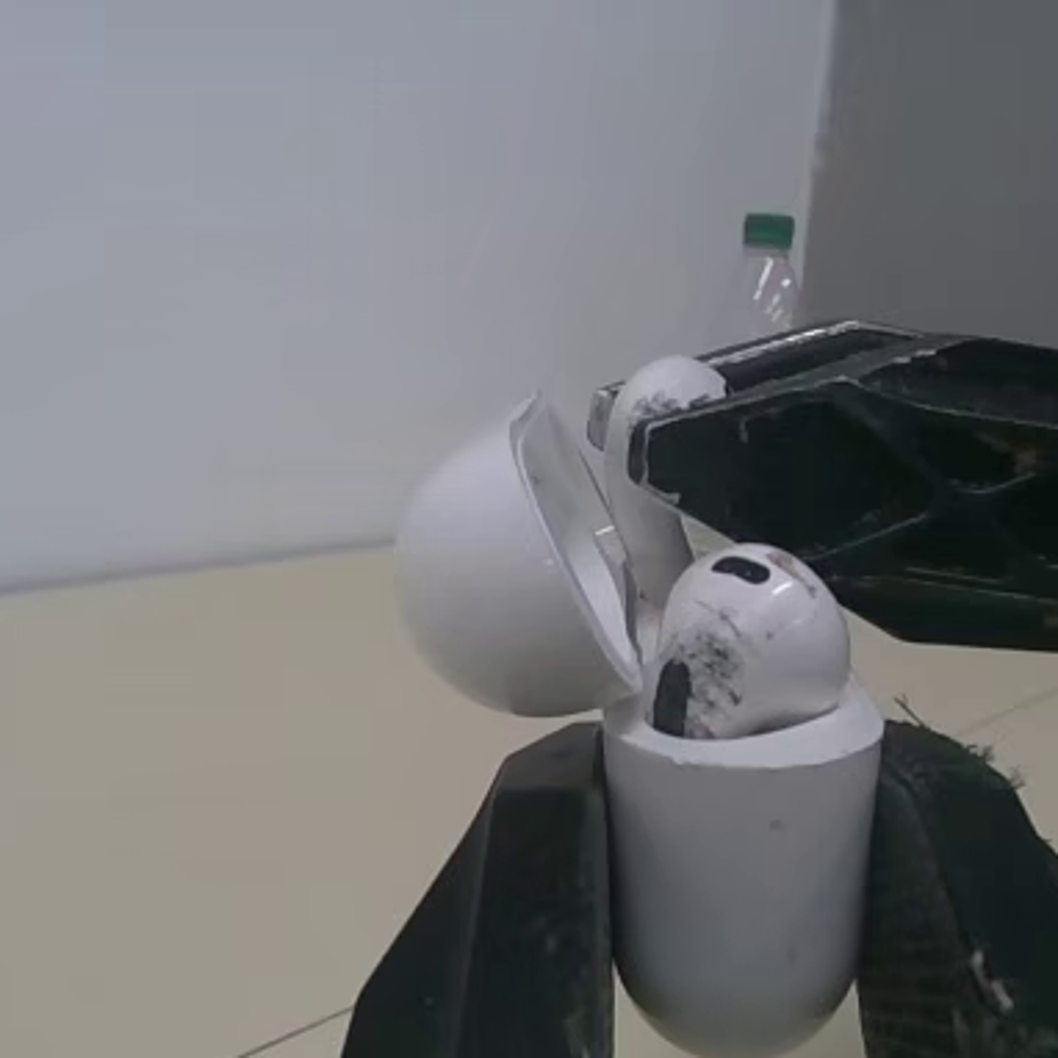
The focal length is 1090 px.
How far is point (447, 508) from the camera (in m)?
0.075
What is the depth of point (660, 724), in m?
0.078
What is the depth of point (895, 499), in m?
0.089
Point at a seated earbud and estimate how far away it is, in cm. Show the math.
Location: (751, 657)
Opposite edges: (657, 642), (848, 642)
Apparent span = 848 - 657 = 191 px
Physical span ≈ 1.4 cm
Distance = focal length × physical span / apparent span = 1090 × 1.4 / 191 = 8.0 cm
